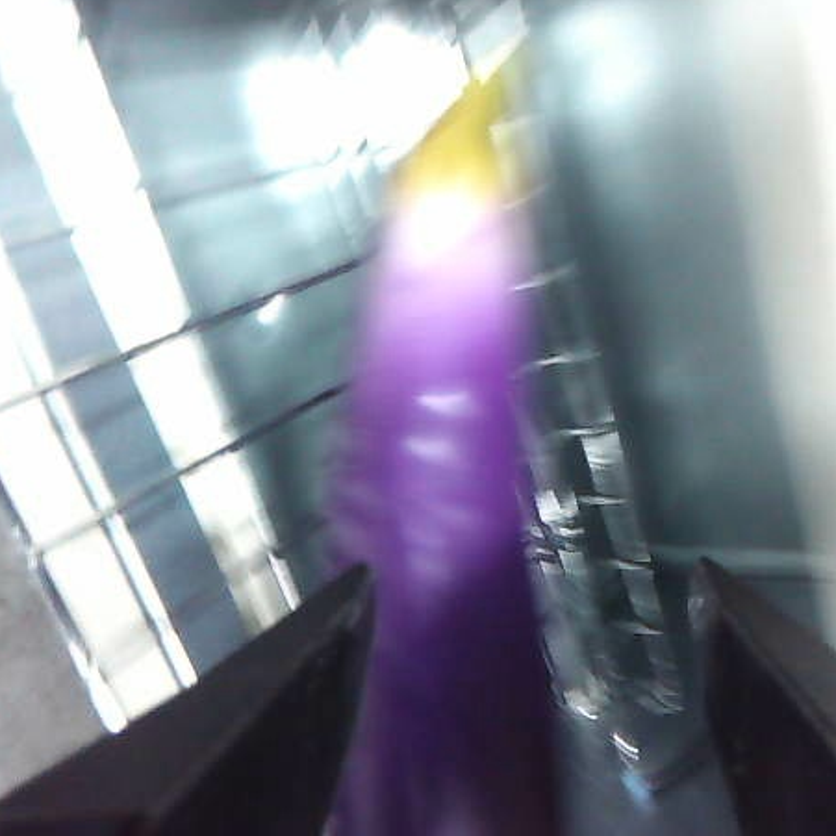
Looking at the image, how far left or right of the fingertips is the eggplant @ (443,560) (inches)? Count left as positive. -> 0.6
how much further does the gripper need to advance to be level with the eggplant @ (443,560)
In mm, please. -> 19
